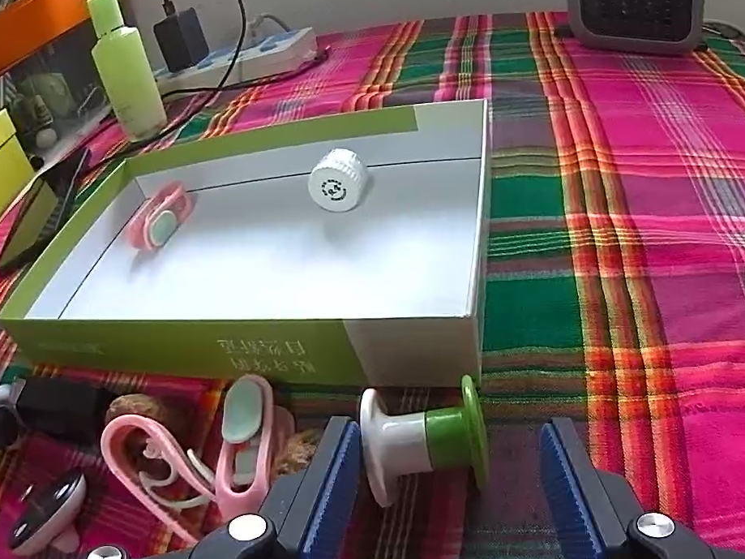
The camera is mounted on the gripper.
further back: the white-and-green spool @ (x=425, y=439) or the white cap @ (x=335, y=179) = white cap
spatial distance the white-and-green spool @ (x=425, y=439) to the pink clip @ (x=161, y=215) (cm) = 21.6
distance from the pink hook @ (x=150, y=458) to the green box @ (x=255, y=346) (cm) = 5.3
